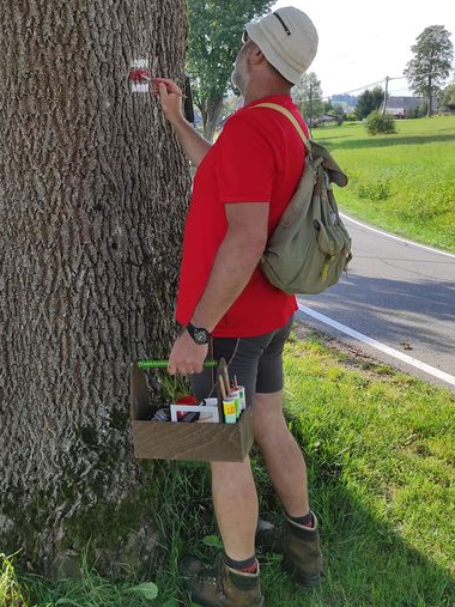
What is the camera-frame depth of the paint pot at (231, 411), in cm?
188.1
